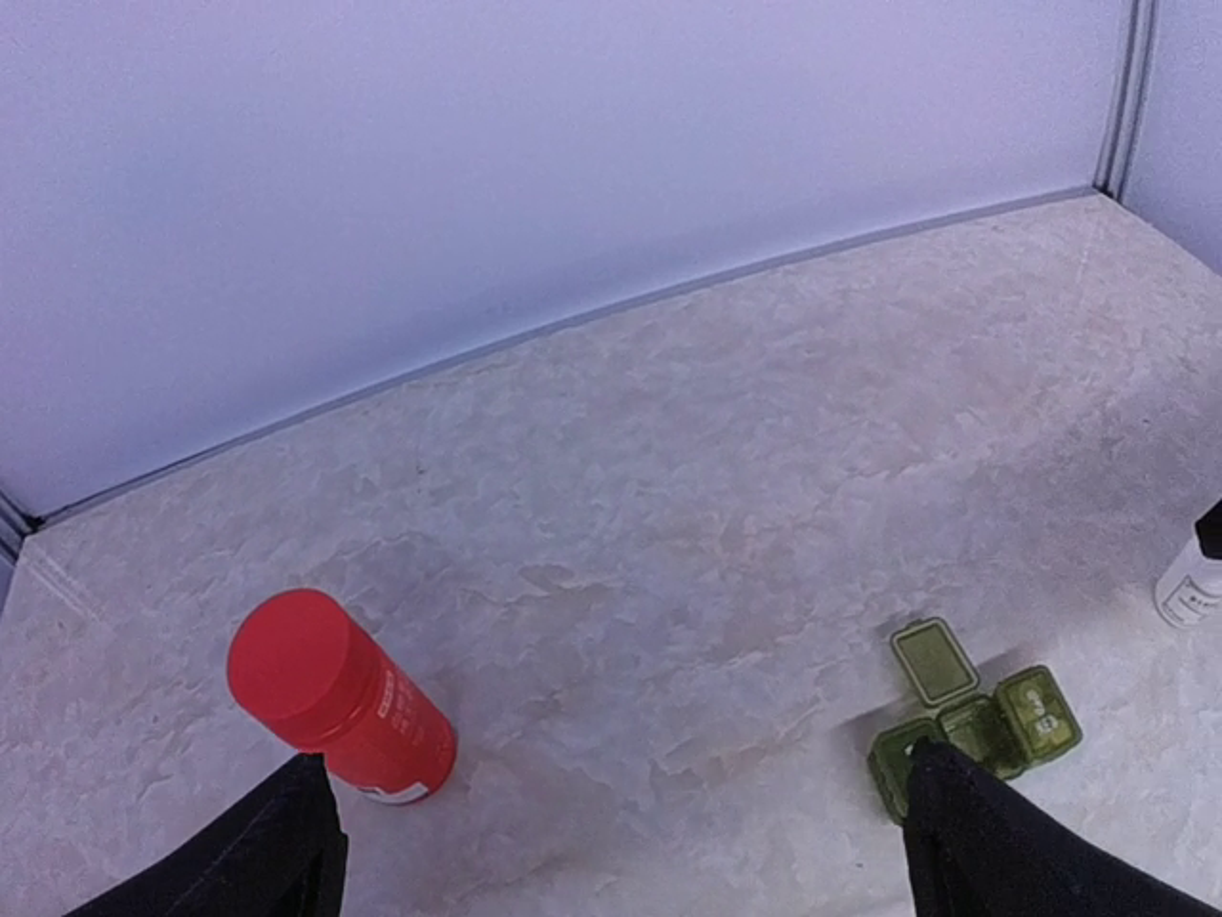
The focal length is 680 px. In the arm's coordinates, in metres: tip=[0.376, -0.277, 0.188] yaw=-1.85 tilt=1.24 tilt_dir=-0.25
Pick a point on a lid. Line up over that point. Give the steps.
Lid: at (944, 677)
Spot straight below the gripper: (675, 912)
Gap right in the image: about 0.121 m
Gap up in the image: about 0.081 m
Image right, in the arm's axes = (cos(yaw), sin(yaw)) = (cos(-1.85), sin(-1.85)) = (-0.276, -0.961)
Image up, in the arm's axes = (-sin(yaw), cos(yaw)) = (0.961, -0.276)
Move = gap right * image right + gap up * image up = 0.121 * (-0.276, -0.961) + 0.081 * (0.961, -0.276) = (0.044, -0.139) m
New position = tip + move = (0.376, -0.277) + (0.044, -0.139) = (0.420, -0.416) m
Length of the move = sqrt(0.044^2 + (-0.139)^2) = 0.146 m
Lined up before moving (within 0.02 m)? 0.146 >= 0.02, so no
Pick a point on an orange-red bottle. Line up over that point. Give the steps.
Orange-red bottle: at (312, 677)
Spot straight below the gripper: (675, 912)
Gap right in the image: about -0.109 m
Gap up in the image: about 0.060 m
Image right, in the arm's axes = (cos(yaw), sin(yaw)) = (cos(-1.85), sin(-1.85)) = (-0.276, -0.961)
Image up, in the arm's axes = (-sin(yaw), cos(yaw)) = (0.961, -0.276)
Move = gap right * image right + gap up * image up = -0.109 * (-0.276, -0.961) + 0.060 * (0.961, -0.276) = (0.088, 0.088) m
New position = tip + move = (0.376, -0.277) + (0.088, 0.088) = (0.464, -0.189) m
Length of the move = sqrt(0.088^2 + 0.088^2) = 0.124 m
Lined up before moving (within 0.02 m)? 0.124 >= 0.02, so no
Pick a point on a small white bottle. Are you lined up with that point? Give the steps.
Small white bottle: at (1190, 587)
Spot straight below the gripper: (675, 912)
Gap right in the image: about 0.280 m
Gap up in the image: about 0.097 m
Image right, in the arm's axes = (cos(yaw), sin(yaw)) = (cos(-1.85), sin(-1.85)) = (-0.276, -0.961)
Image up, in the arm's axes = (-sin(yaw), cos(yaw)) = (0.961, -0.276)
Move = gap right * image right + gap up * image up = 0.280 * (-0.276, -0.961) + 0.097 * (0.961, -0.276) = (0.016, -0.296) m
New position = tip + move = (0.376, -0.277) + (0.016, -0.296) = (0.392, -0.573) m
Length of the move = sqrt(0.016^2 + (-0.296)^2) = 0.296 m
Lined up (within 0.02 m)? 0.296 >= 0.02, so no
